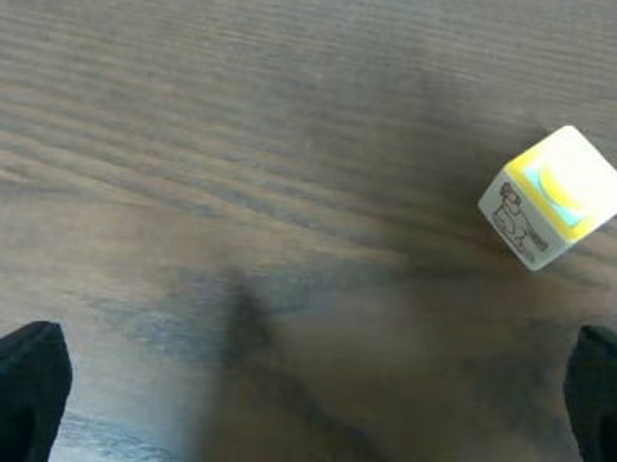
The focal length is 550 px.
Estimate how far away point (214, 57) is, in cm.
22.3
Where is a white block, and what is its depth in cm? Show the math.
Location: (557, 192)
Edges: (499, 234), (603, 158)
Span in the image = √((603 − 499)² + (234 − 158)²) = 129 px
True span ≈ 4.1 cm
Depth = focal length × true span ÷ span in the image = 550 × 4.1 ÷ 129 = 17.5 cm
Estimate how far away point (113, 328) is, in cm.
17.5
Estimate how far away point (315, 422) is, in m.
0.163
